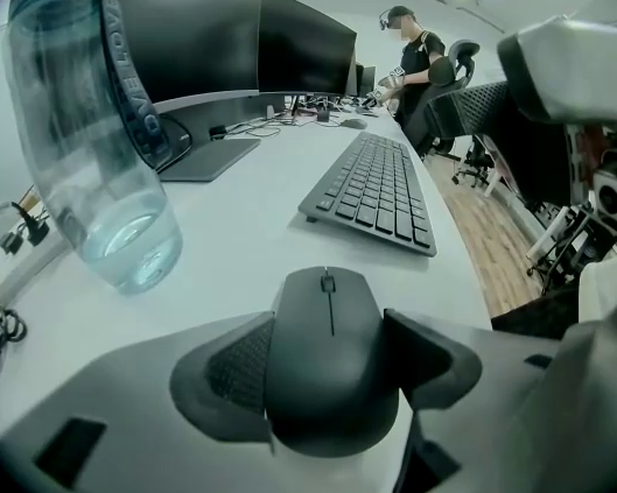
**So is the black computer mouse at (x=329, y=357) further from the camera than 5.9cm, would you say? Reply YES or NO.**
YES.

**Can you tell if the surface at (x=453, y=241) is closer to the camera than the surface at (x=440, y=128)? Reply YES or NO.**
NO.

**Is it more than 20cm from the camera to the surface at (x=222, y=300)? Reply YES or NO.**
NO.

**Which has the lower depth value, the surface at (x=376, y=145) or the surface at (x=275, y=318)?**
The surface at (x=275, y=318).

**How far away does the surface at (x=200, y=243) sit from the point where this was shot (centimeters)?**
15.8cm.

